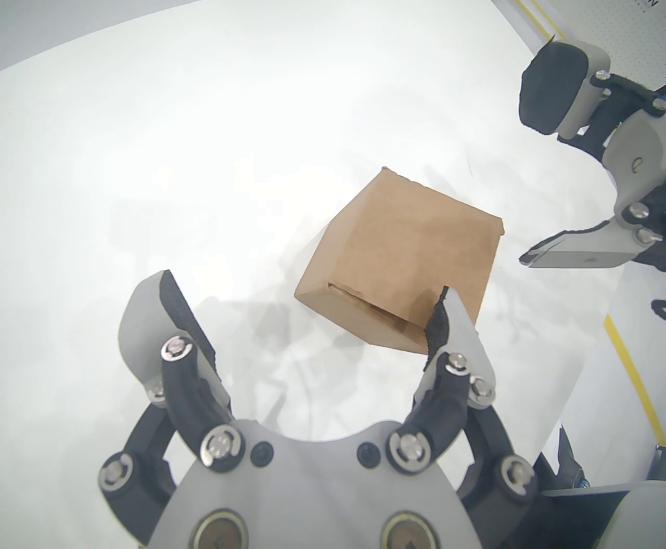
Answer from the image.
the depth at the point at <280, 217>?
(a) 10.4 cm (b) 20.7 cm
b
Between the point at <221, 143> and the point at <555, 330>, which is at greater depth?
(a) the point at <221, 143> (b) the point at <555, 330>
b
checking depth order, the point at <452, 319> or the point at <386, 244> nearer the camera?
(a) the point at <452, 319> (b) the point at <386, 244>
a
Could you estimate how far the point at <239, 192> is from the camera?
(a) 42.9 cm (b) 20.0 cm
b
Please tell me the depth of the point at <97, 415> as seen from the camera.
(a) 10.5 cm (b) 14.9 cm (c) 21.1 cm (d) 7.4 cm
b
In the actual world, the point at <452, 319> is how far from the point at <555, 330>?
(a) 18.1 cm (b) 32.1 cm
b
